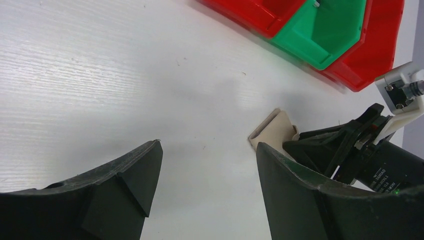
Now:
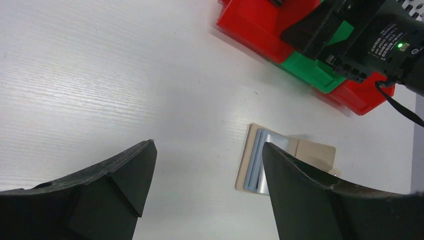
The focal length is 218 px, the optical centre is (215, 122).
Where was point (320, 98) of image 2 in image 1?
[314, 75]
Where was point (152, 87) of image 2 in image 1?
[121, 74]
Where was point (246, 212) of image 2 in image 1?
[239, 203]
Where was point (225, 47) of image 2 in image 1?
[206, 21]
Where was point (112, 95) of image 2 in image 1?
[72, 87]
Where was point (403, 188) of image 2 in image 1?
hidden
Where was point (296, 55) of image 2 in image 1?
[288, 28]
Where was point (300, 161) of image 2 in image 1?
on the gripper
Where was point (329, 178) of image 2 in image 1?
on the gripper
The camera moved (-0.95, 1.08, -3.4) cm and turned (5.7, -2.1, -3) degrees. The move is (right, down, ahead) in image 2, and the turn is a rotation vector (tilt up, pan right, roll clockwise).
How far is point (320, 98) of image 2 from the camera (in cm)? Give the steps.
In image 1: (314, 75)
Lens distortion: small
With the camera's turn undone = (314, 75) rotated by (-5.7, 2.1, 3) degrees = (324, 102)
Shift in x = 324 - 320 = 4 px, too small to triangulate
Depth by eye ≈ 42.2 cm
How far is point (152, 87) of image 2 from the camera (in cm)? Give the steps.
In image 1: (121, 74)
Lens distortion: small
With the camera's turn undone = (121, 74) rotated by (-5.7, 2.1, 3) degrees = (134, 92)
Shift in x = 134 - 152 = -18 px
Pixels from centre = 134 - 215 = -81 px
Depth = (focal length × move right - pixels from centre × move ahead) / shift = (218 × (-0.95) - (-81) × (-3.4)) / (-18) = (-207.1 - 275.4) / (-18) = -482.5 / (-18) = 26.8 cm
